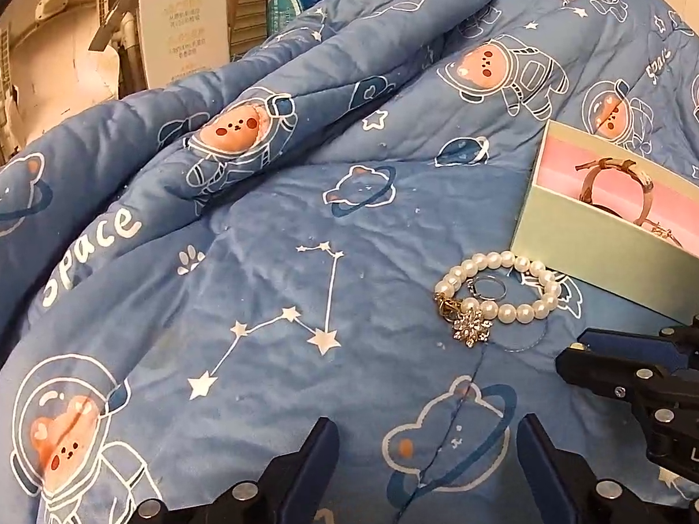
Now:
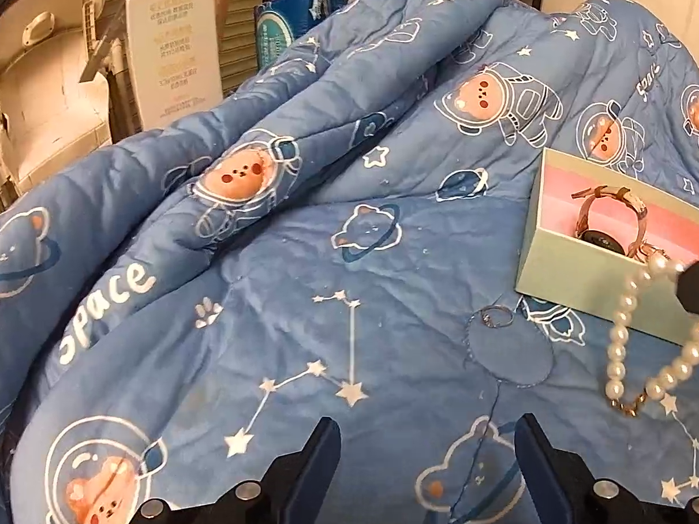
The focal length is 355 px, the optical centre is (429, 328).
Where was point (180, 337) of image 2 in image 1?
[160, 282]
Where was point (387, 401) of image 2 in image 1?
[361, 351]
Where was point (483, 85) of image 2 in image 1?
[488, 55]
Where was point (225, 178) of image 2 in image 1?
[220, 131]
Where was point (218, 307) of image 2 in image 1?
[201, 256]
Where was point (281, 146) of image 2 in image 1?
[278, 102]
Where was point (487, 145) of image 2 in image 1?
[489, 114]
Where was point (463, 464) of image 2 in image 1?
[439, 425]
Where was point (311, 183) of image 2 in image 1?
[309, 143]
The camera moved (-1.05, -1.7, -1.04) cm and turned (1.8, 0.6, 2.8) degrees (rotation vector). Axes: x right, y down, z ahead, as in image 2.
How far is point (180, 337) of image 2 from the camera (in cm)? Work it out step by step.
Same point in image 1: (160, 282)
Lens distortion: too large to triangulate
Depth: about 14.9 cm
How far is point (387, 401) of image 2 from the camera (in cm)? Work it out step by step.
Same point in image 1: (361, 351)
Lens distortion: small
Corrected for the turn = (361, 351) rotated by (-1.8, -0.6, -2.8) degrees = (358, 366)
Shift in y = 366 - 401 = -35 px
Pixels from centre = 366 - 328 = 38 px
Depth = (focal length * move down - pixels from centre * move ahead) / shift = (355 * (-1.7) - 38 * (-1.04)) / (-35) = (-603.5 - (-39.52)) / (-35) = -563.98 / (-35) = 16.1 cm
